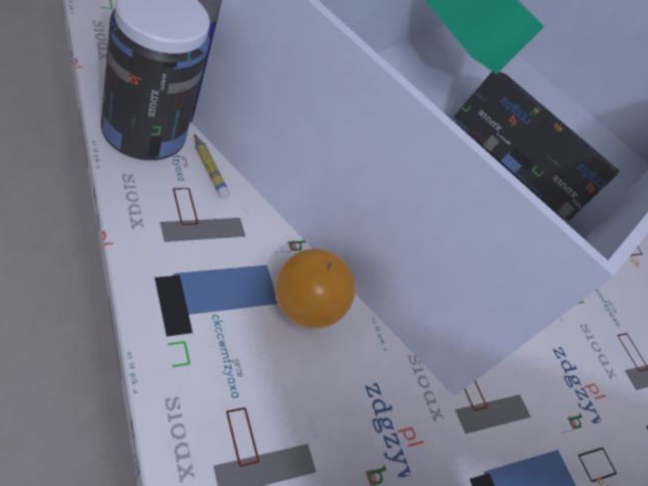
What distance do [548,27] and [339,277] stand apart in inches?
25.81

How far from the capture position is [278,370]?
54.5 cm

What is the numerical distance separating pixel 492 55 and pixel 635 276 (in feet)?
1.104

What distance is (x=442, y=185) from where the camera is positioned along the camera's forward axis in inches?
19.28

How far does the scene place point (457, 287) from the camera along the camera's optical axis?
1.732 feet

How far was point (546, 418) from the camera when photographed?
616 mm

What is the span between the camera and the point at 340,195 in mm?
574

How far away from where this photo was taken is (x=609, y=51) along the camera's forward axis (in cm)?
92.6

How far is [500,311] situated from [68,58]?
1.843m

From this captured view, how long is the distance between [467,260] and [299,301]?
0.146 meters

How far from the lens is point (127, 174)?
610mm

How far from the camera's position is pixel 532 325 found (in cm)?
49.3

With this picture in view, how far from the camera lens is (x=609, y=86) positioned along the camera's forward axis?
0.948m

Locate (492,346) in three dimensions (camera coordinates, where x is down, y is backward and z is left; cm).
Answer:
(8.9, -53.1, -14.5)

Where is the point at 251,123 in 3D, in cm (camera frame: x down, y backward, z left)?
(-12.0, -61.3, 7.2)

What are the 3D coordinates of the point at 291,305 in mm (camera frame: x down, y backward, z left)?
(55, -539, 29)

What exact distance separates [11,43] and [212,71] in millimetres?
1608

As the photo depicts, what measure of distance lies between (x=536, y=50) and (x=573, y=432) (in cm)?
63.4
